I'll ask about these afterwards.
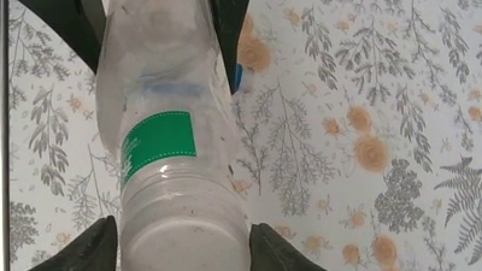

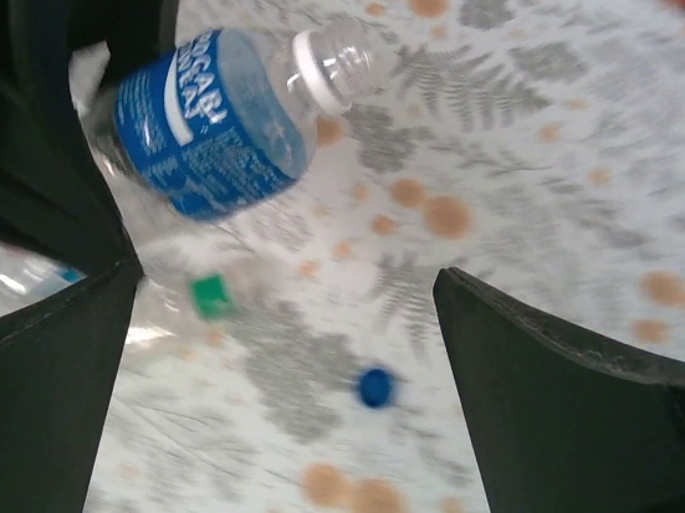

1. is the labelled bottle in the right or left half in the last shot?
left
